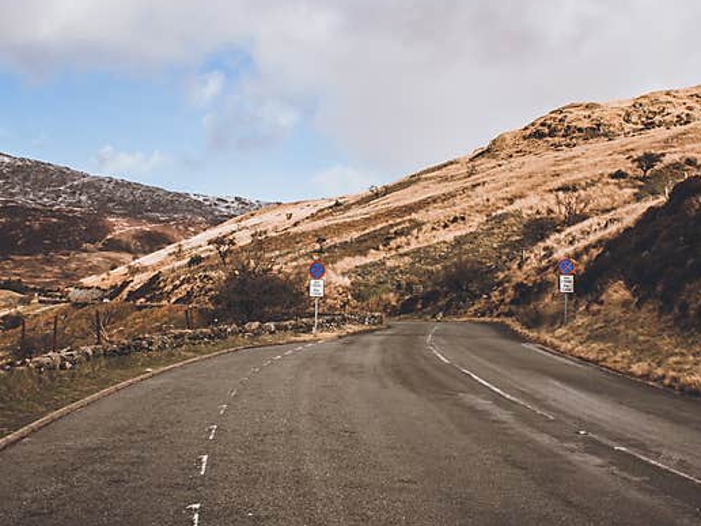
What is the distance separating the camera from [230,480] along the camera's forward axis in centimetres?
768

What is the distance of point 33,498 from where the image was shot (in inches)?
274

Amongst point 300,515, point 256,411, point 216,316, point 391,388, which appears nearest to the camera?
point 300,515

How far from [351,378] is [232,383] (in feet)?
11.0

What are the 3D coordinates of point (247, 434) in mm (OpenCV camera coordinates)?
(-1809, 3024, 10245)

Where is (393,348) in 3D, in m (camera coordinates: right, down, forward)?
(1.77, 3.61, 24.60)

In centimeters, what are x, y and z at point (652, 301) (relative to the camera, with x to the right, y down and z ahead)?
(1159, 150, 2292)

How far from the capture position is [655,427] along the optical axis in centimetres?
1131

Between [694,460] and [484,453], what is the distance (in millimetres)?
3181

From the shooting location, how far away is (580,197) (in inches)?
2450

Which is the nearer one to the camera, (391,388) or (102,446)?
(102,446)

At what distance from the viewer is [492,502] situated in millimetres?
7006

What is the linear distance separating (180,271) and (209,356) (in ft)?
135

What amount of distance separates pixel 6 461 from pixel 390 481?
569 centimetres

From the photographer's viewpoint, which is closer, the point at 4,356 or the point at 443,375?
the point at 443,375

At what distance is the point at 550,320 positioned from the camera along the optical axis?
98.0 ft

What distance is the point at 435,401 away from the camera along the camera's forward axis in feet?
44.2

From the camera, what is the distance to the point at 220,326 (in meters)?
29.8

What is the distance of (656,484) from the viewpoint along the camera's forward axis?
7826mm

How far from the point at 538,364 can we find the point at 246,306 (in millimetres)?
19138

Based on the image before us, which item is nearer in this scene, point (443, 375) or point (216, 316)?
point (443, 375)

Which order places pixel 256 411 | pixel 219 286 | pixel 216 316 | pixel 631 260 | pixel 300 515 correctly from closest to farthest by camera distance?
pixel 300 515, pixel 256 411, pixel 631 260, pixel 216 316, pixel 219 286

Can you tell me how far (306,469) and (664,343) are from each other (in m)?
15.6
